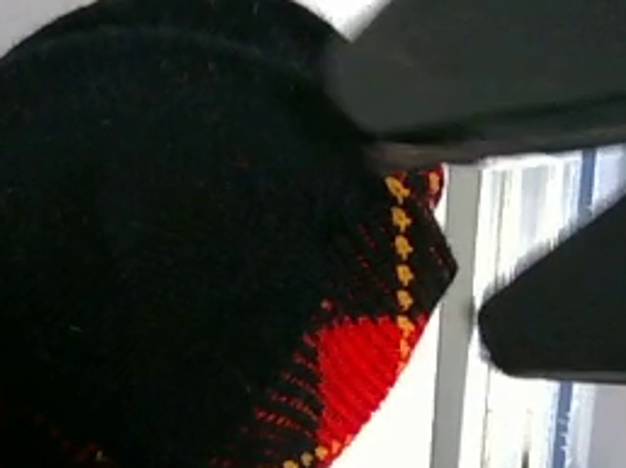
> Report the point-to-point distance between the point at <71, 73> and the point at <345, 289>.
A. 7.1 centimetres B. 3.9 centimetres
B.
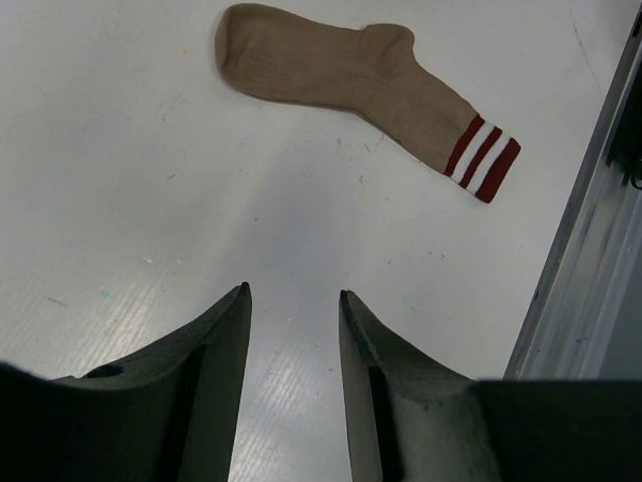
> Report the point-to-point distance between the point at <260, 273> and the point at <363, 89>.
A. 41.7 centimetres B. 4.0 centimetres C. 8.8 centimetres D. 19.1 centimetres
D.
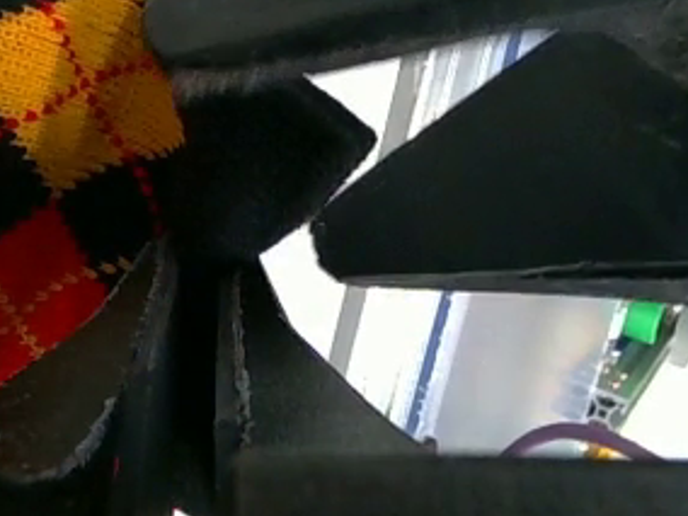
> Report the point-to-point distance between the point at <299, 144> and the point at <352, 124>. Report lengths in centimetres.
0.9 centimetres
